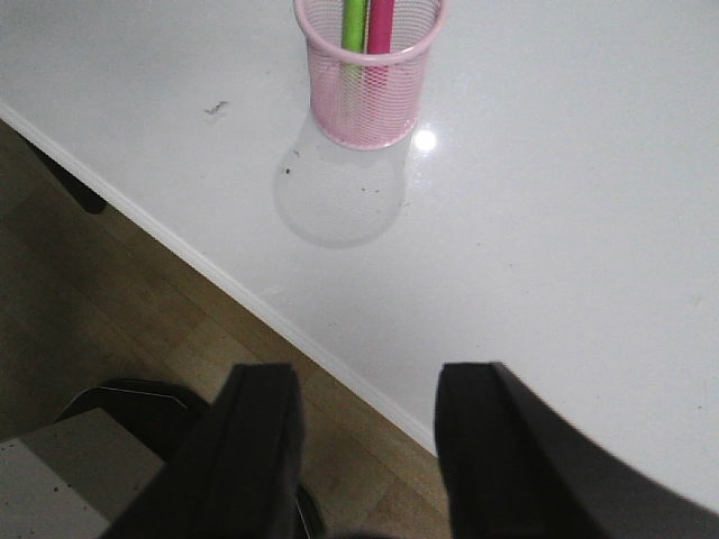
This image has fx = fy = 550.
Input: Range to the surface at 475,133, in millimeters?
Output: Looks like 407 millimeters.
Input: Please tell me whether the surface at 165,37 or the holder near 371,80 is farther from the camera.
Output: That would be the surface at 165,37.
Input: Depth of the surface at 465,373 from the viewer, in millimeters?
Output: The camera is 107 millimeters from the surface at 465,373.
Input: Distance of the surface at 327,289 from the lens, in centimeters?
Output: That's 36.5 centimeters.
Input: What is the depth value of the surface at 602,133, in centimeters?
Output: It's 40.8 centimeters away.
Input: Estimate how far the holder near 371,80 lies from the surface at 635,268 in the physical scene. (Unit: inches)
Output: Roughly 8.5 inches.
